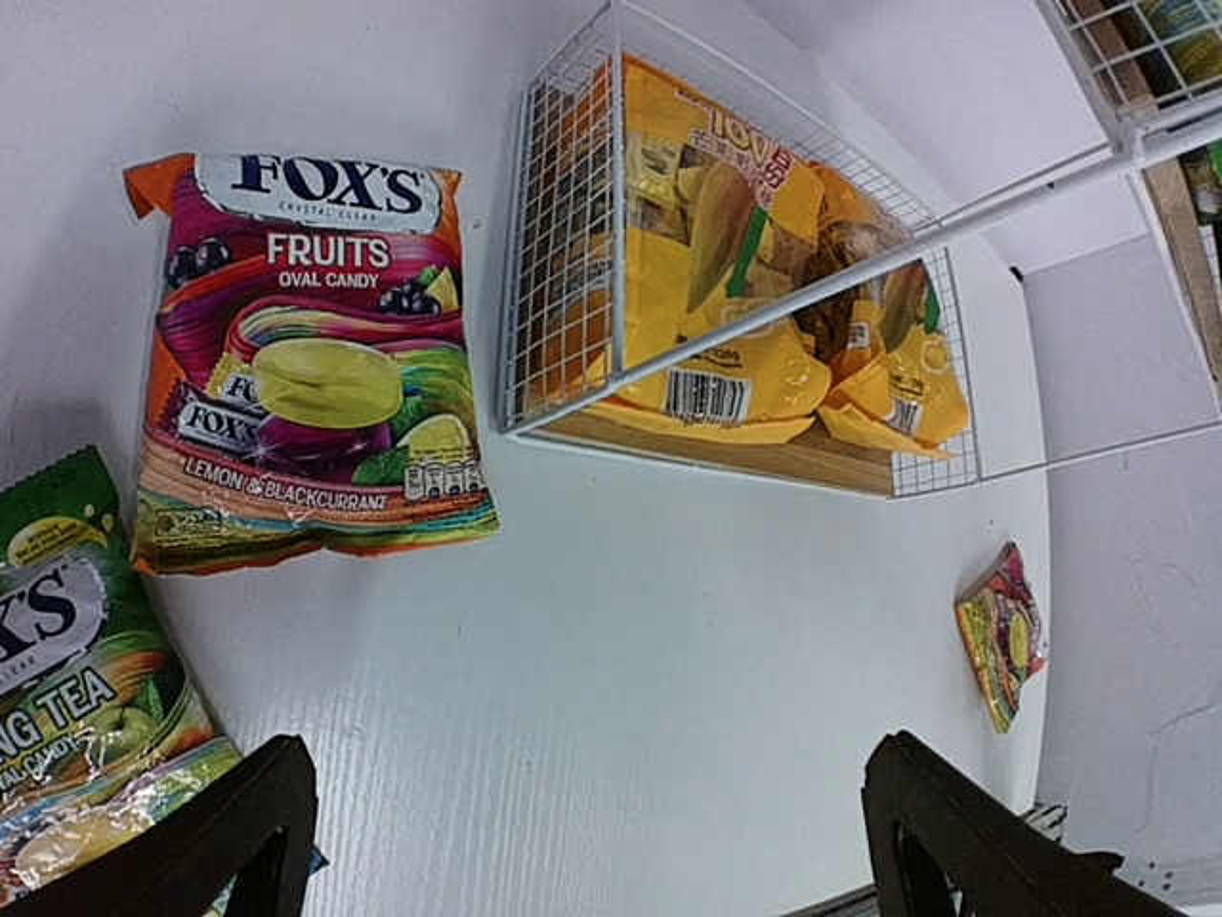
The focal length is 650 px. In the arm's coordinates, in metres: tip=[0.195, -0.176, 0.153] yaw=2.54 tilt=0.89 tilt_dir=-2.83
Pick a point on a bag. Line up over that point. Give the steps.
Bag: pixel (312, 405)
Going straight down, the gripper lands at: (333, 667)
Gap right in the picture ≈ -0.020 m
Gap up in the picture ≈ 0.087 m
Picture right, in the arm's axes = (cos(yaw), sin(yaw)) = (cos(2.54), sin(2.54)) = (-0.824, 0.566)
Picture up, in the arm's axes = (-sin(yaw), cos(yaw)) = (-0.566, -0.824)
Move = gap right × picture right + gap up × picture up = -0.020 × (-0.824, 0.566) + 0.087 × (-0.566, -0.824) = (-0.033, -0.083) m
Goal = tip + move = (0.195, -0.176) + (-0.033, -0.083) = (0.162, -0.259) m
Length of the move = √((-0.033)² + (-0.083)²) = 0.089 m
Lined up to begin with (within 0.02 m)? 0.089 ≥ 0.02, so no
